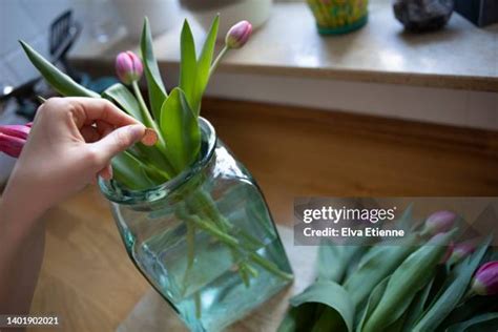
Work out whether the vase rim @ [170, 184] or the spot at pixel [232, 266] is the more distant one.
Farther: the spot at pixel [232, 266]
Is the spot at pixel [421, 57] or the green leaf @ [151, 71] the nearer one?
The green leaf @ [151, 71] is closer.
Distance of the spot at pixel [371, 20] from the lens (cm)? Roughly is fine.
It's 107 centimetres away.
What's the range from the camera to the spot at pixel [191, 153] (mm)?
Close to 745 millimetres.
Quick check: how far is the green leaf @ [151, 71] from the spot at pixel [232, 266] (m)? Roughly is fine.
Looks like 0.25 metres.
